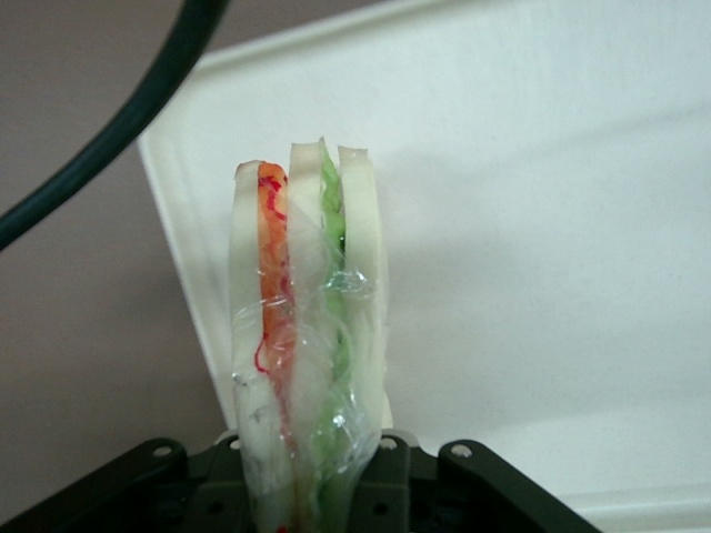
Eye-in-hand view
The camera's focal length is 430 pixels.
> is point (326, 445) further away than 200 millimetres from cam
no
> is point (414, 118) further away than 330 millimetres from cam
no
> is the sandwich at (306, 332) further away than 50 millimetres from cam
yes
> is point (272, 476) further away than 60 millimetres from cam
yes
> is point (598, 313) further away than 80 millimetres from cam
yes
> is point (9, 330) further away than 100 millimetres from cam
yes
